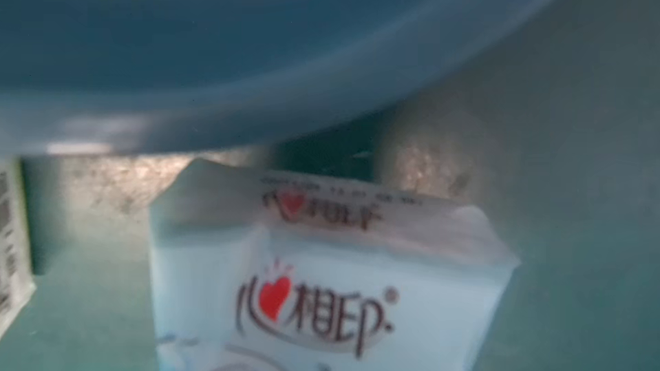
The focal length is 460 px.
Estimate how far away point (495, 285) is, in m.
0.064
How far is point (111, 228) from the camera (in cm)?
12.2
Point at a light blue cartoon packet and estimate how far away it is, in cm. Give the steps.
Pixel: (326, 364)
Edges: (157, 360), (474, 360)
Size in pixels = 474 − 157 = 317 px
Real size ≈ 4.5 cm
Depth = focal length × real size / size in pixels = 460 × 4.5 / 317 = 6.5 cm
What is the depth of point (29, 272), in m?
0.125
